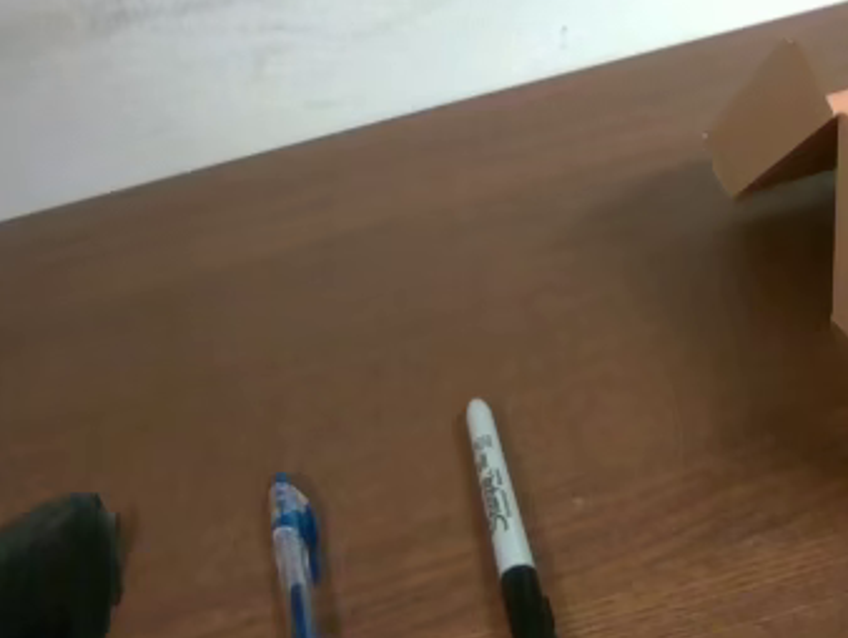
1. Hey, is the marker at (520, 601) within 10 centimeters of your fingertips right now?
Nope
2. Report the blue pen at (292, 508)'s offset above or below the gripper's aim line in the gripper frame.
15.8 centimeters down
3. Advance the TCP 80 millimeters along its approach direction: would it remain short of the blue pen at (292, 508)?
Yep
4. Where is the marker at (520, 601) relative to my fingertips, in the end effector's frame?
0.3 centimeters right, then 14.7 centimeters down, then 11.3 centimeters forward
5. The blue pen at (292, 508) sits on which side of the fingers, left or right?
Left
